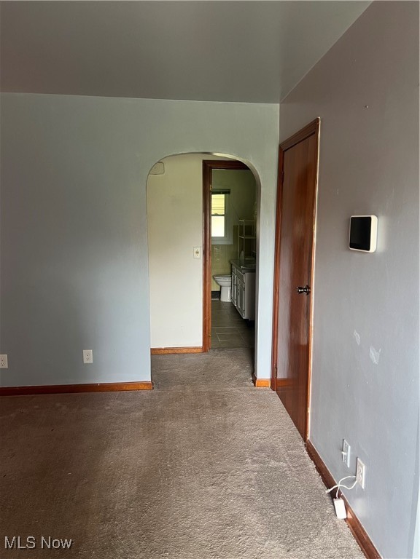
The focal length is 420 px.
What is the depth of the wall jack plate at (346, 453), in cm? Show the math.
Edges: (345, 439), (345, 465)
Actual size: about 13.0 cm
Size in the image = 465 - 439 = 26 px
Depth = focal length * actual size / size in the image = 420 * 13.0 / 26 = 210.0 cm
